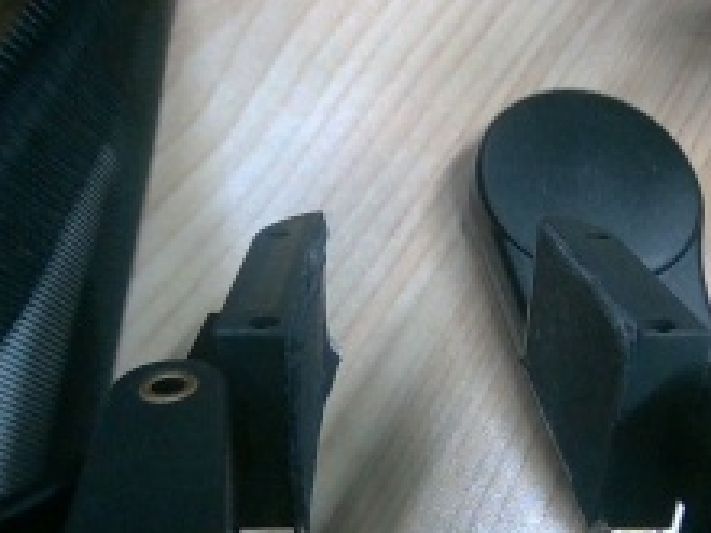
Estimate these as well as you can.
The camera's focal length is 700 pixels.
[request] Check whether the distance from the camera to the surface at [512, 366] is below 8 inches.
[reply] yes
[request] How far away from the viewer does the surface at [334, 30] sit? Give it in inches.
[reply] 7.2 inches
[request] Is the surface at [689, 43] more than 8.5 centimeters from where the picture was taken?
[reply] yes
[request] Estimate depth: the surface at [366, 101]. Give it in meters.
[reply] 0.171 meters
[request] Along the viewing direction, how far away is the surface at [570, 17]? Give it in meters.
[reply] 0.190 meters
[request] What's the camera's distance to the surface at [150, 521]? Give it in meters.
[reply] 0.055 meters
